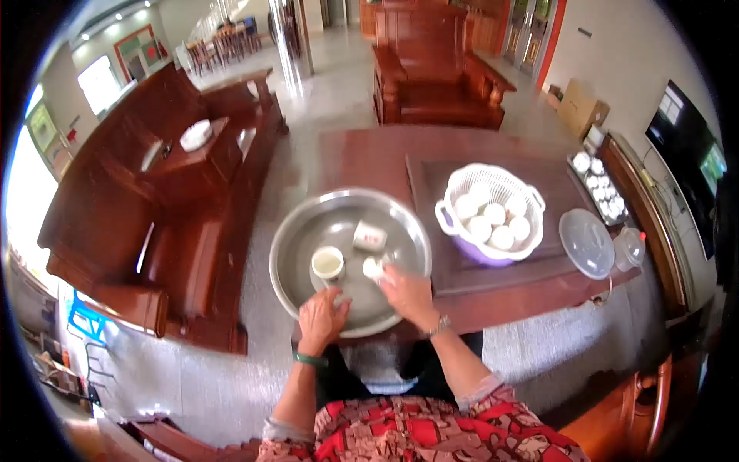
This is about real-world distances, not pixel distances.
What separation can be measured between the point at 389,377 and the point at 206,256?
90.9 cm

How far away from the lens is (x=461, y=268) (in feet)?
1.796

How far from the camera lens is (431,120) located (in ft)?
4.284

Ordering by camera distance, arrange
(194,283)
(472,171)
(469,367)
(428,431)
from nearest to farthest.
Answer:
(428,431) < (469,367) < (472,171) < (194,283)

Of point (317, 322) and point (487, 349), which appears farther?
point (487, 349)

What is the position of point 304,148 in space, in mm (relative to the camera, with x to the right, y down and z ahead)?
(-488, -610, 1634)

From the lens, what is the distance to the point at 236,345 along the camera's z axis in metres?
0.890

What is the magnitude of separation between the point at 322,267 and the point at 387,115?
1.087 m

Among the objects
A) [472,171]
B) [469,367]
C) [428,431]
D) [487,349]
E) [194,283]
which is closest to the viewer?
[428,431]

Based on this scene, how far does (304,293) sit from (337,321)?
0.524ft

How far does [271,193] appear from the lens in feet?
4.770

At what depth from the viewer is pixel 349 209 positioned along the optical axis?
57.6 centimetres

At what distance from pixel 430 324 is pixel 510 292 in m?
0.303

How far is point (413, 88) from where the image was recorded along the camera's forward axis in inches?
46.53

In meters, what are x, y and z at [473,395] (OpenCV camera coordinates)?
(0.165, 0.263, 0.285)

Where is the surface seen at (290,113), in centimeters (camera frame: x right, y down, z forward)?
(-76.0, -110.8, 196.6)

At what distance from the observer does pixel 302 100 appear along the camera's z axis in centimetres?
212.8

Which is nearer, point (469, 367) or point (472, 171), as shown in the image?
point (469, 367)

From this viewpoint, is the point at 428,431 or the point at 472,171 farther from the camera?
the point at 472,171

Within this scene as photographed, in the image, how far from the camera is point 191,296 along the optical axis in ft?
2.257

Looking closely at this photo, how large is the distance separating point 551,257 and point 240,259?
4.235 feet

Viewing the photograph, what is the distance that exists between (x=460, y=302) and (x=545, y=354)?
32.73 inches

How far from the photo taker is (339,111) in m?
1.996
